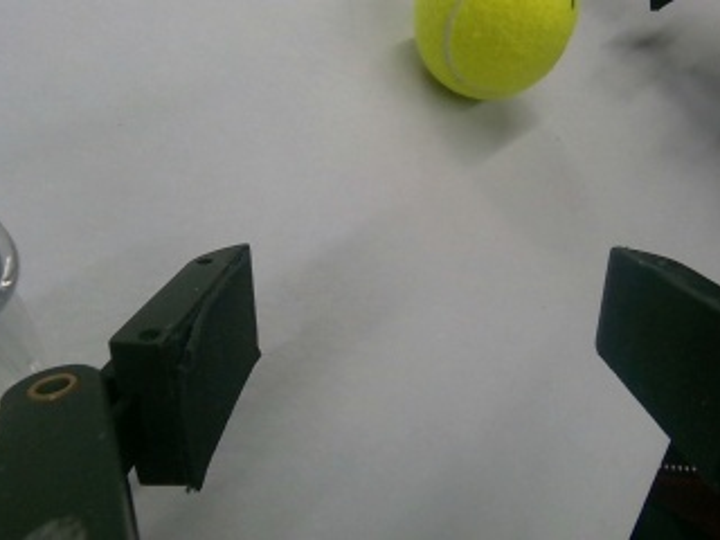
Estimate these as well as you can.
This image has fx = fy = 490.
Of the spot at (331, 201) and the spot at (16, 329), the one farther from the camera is the spot at (331, 201).
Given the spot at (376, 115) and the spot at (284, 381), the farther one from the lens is the spot at (376, 115).
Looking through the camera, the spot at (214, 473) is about 12.7cm away.
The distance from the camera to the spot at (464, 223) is 19.3cm.
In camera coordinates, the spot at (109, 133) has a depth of 15.8cm.
